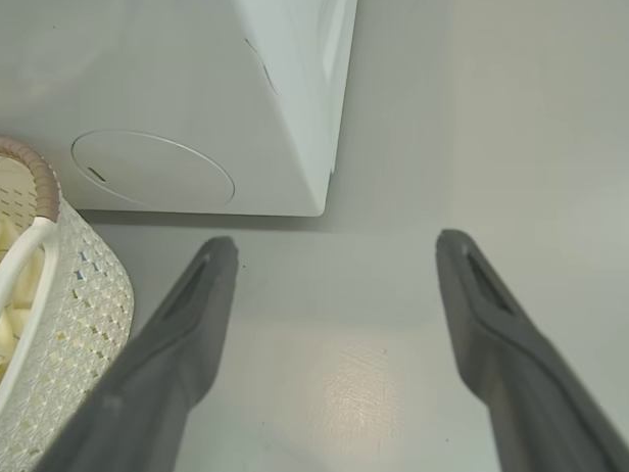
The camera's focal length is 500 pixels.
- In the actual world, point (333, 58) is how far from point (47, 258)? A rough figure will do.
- About 23 cm.
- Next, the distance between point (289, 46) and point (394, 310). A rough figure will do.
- About 19 cm.
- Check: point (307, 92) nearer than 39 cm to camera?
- Yes.
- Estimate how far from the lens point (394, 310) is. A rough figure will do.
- About 35 cm.
